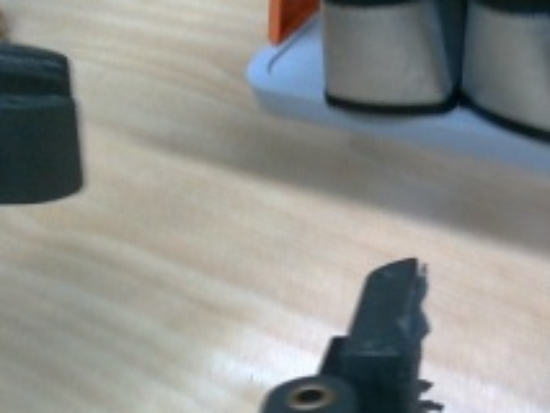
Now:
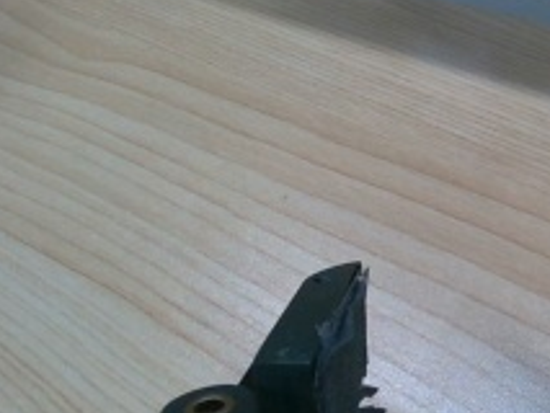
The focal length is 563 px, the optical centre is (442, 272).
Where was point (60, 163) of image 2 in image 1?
[27, 353]
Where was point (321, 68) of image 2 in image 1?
[284, 227]
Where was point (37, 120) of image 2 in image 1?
[5, 302]
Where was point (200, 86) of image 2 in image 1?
[165, 254]
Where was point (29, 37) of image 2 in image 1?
out of view
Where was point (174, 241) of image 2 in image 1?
out of view
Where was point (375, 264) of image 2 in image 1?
out of view
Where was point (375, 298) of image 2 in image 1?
out of view
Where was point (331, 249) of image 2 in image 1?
out of view
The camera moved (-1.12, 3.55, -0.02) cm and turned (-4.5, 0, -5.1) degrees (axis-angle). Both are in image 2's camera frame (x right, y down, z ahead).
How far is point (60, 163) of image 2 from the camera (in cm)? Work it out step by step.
In image 1: (27, 353)
Lens distortion: small
With the camera's turn undone = (27, 353) rotated by (4.5, 0, 5.1) degrees = (26, 271)
Parallax in y = 271 − 163 = 108 px
Pixels from centre = 271 − 272 = -1 px
Depth = (focal length × move down − pixels from centre × move ahead) ÷ parallax = (563 × 3.55 − (-1) × (-0.02)) ÷ 108 = (1998.65 − 0.02) ÷ 108 = 1998.63 ÷ 108 = 18.5 cm
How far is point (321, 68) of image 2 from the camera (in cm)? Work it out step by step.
In image 1: (284, 227)
Lens distortion: small
With the camera's turn undone = (284, 227) rotated by (4.5, 0, 5.1) degrees = (289, 168)
Parallax in y = 168 − 68 = 100 px
Pixels from centre = 168 − 272 = -104 px
Depth = (focal length × move down − pixels from centre × move ahead) ÷ parallax = (563 × 3.55 − (-104) × (-0.02)) ÷ 100 = (1998.65 − 2.08) ÷ 100 = 1996.57 ÷ 100 = 20.0 cm
